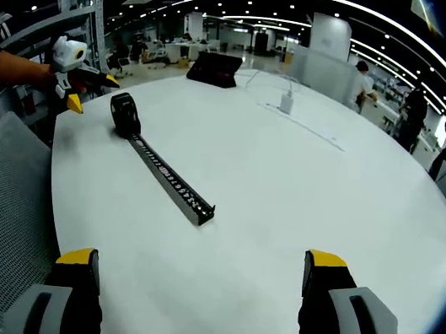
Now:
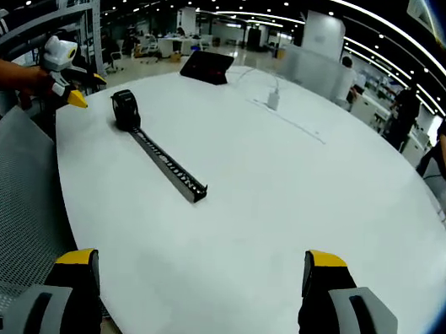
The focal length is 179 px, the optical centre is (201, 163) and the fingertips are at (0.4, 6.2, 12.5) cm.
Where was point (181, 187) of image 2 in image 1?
[184, 207]
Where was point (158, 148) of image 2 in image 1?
[158, 159]
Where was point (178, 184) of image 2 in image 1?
[180, 202]
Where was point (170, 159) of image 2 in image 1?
[172, 172]
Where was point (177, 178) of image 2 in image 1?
[179, 195]
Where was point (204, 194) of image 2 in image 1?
[210, 215]
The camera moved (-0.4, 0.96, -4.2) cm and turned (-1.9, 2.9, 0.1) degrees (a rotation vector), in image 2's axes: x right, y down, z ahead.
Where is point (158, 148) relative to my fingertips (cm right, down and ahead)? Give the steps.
Match in image 1: (158, 159)
Lens distortion: too large to triangulate
Depth: about 32.7 cm
Right of the camera: about -8.2 cm
Down from the camera: about -2.8 cm
From the fingertips = (right, down, depth) - fingertips = (-8.2, -2.8, 32.7) - (0.4, 6.2, 12.5) = (-8.6, -9.0, 20.2) cm
Between the fingers? no
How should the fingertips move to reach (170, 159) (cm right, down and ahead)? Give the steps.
Match in image 1: (172, 172)
Lens distortion: small
With the camera's turn undone = (172, 172) rotated by (1.9, -2.9, -0.1) degrees = (163, 166)
Disparity in x = 163 - 170 = -7 px, too small to triangulate
Depth: about 30.4 cm
Right of the camera = (x - centre x) * depth / focal length = (170 - 201) * 30.4 / 179 = -5.3 cm
Down from the camera = (y - centre y) * depth / focal length = (159 - 163) * 30.4 / 179 = -0.7 cm
From the fingertips = (right, down, depth) - fingertips = (-5.3, -0.7, 30.4) - (0.4, 6.2, 12.5) = (-5.7, -6.9, 17.9) cm
Between the fingers? no
